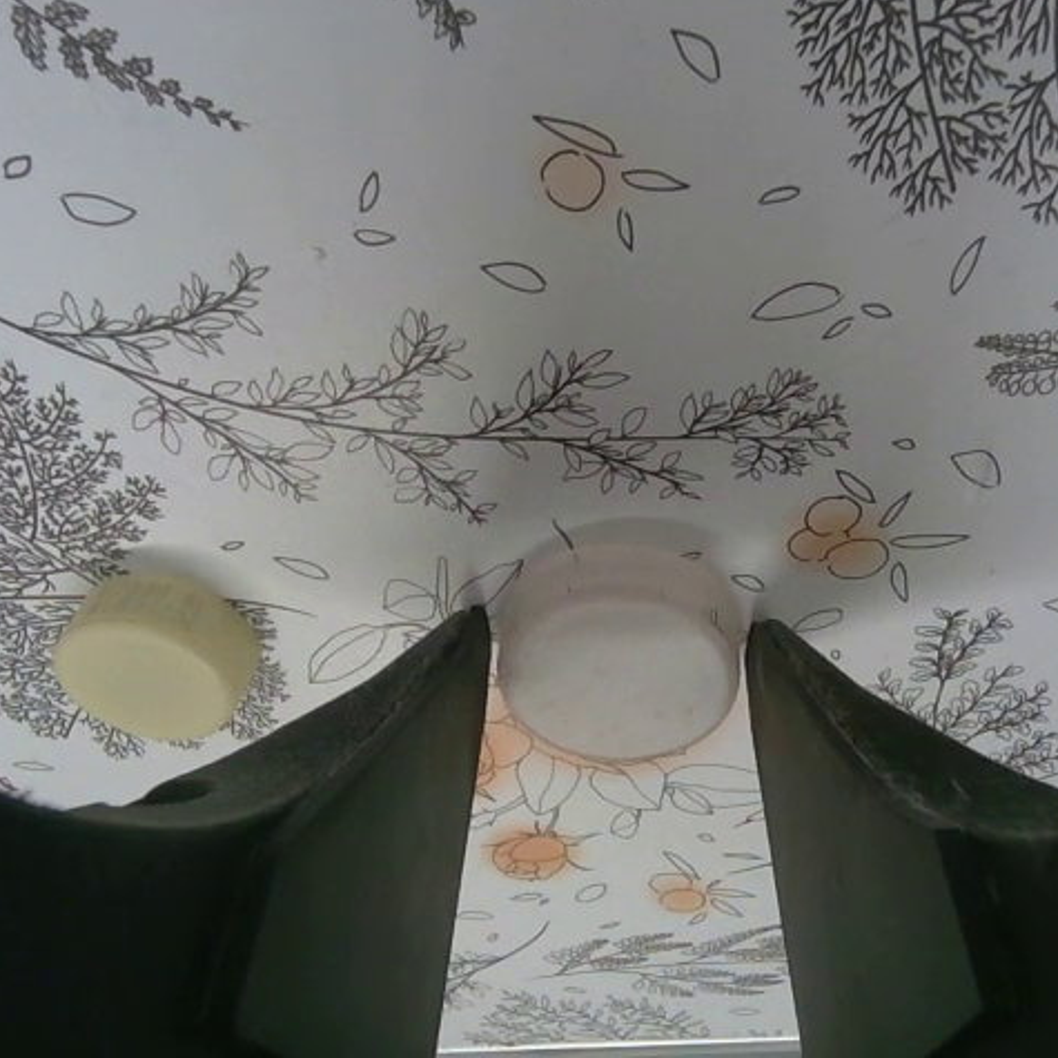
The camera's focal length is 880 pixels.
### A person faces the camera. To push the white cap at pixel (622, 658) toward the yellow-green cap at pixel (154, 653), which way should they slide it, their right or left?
Right.

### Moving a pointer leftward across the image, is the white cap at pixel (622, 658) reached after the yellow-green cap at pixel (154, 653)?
No.

